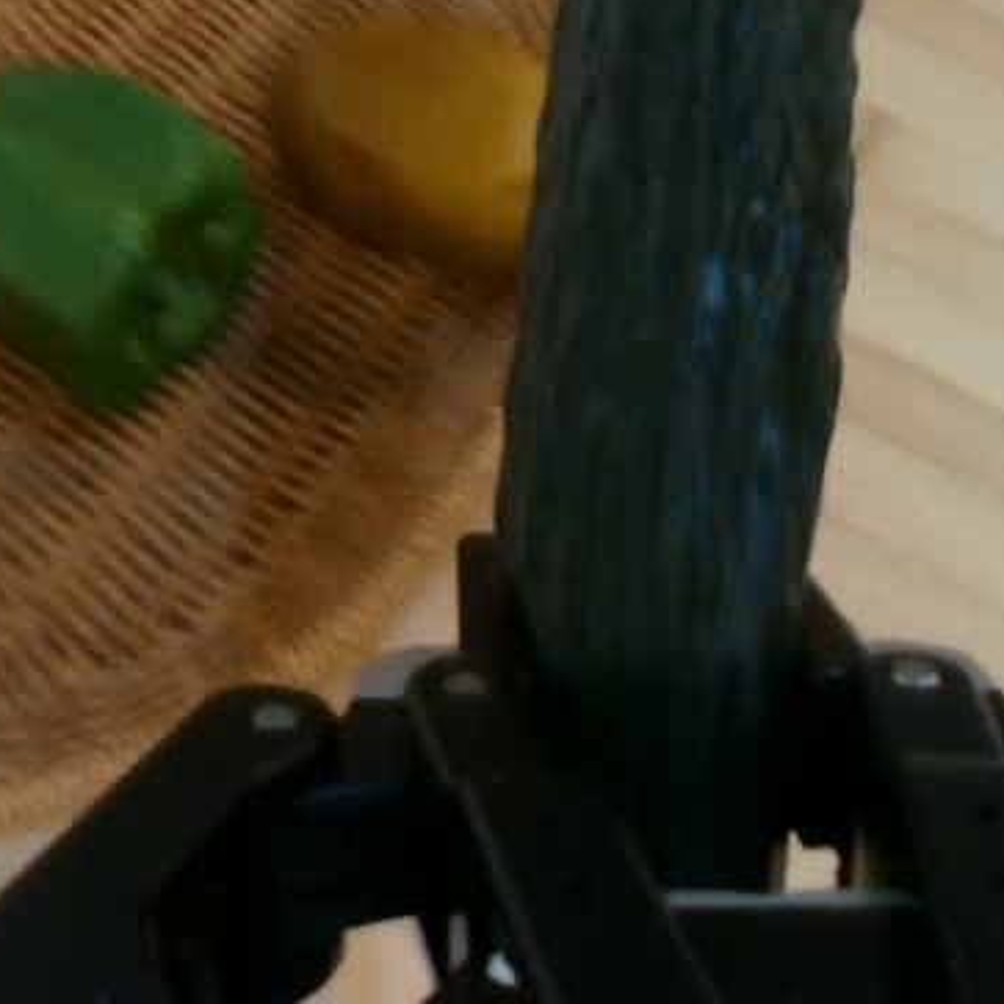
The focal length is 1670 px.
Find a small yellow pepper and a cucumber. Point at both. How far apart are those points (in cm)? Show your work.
Small yellow pepper: pixel (419, 131), depth: about 39.0 cm
Cucumber: pixel (698, 206), depth: about 14.3 cm
Difference across the image: about 3.8 cm
Depth difference = 39.0 - 14.3 = 24.7 cm
Straight-line distance = sqrt(difference across the image^2 + depth difference^2) = sqrt(3.8^2 + 24.7^2) = 25.0 cm
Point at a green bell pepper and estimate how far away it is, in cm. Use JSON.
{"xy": [87, 225], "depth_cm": 37.9}
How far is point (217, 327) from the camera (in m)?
0.424
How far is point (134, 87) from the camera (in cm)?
39.9
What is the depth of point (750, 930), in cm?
10.9
